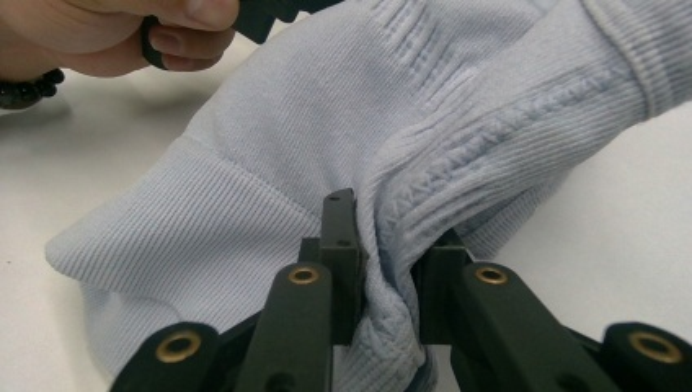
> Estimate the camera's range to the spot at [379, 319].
7.7 cm
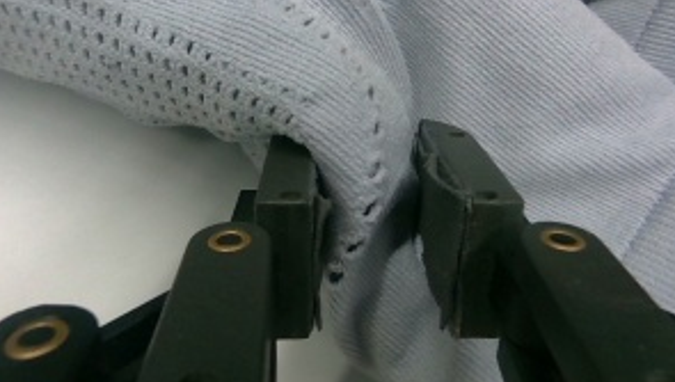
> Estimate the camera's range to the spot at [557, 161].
10.7 cm
